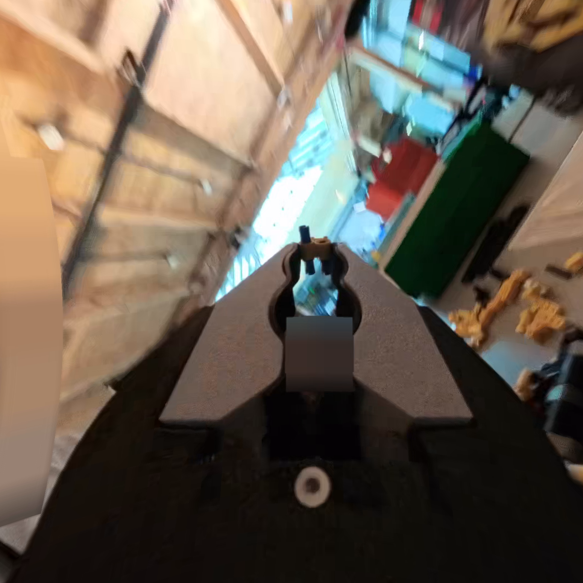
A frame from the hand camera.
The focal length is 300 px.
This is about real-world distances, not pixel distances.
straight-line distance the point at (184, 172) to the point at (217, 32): 1653 millimeters
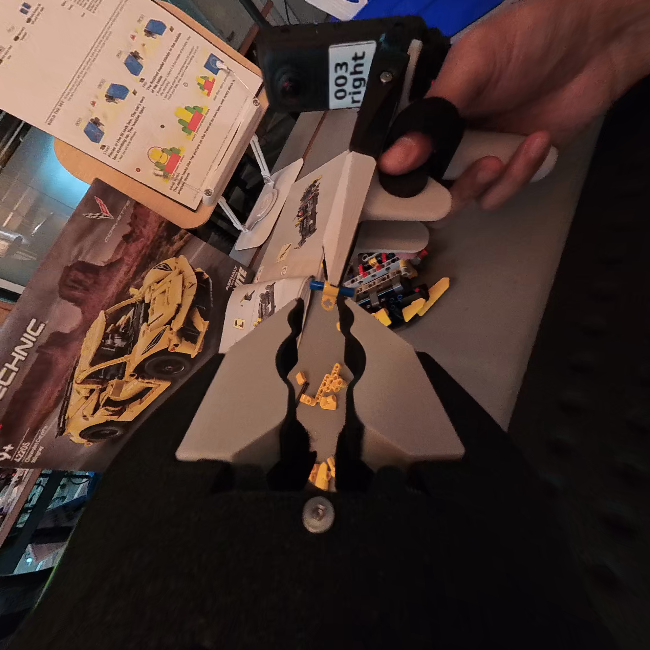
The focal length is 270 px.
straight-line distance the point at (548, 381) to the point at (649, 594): 86 millimeters
